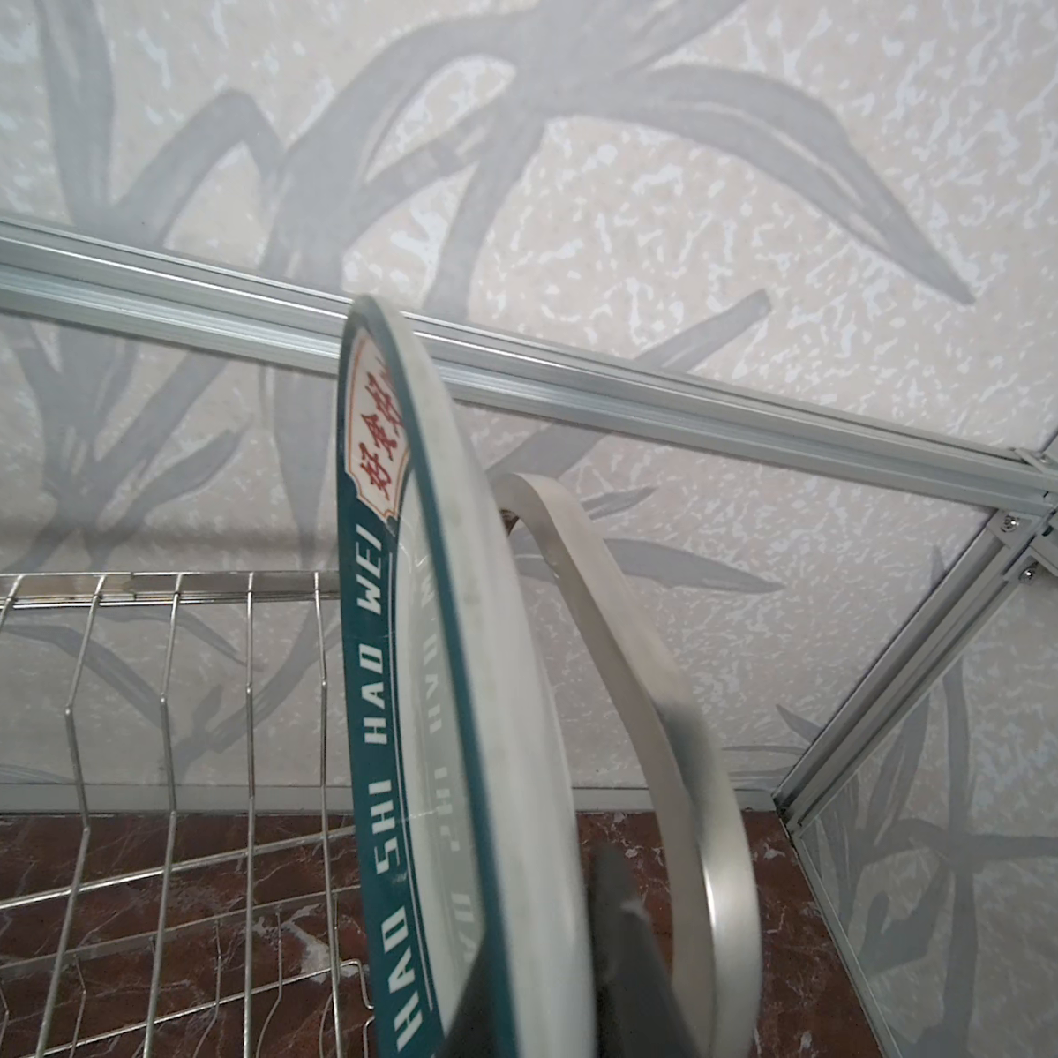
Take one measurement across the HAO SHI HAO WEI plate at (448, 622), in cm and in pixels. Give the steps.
True span: about 8.1 cm
Edge pixels: (415, 337), (479, 959)
Span in pixels = sqrt((479 - 415)^2 + (959 - 337)^2) = 625 px
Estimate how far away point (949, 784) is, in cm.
51.0
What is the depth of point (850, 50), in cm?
28.2
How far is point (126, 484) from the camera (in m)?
0.35
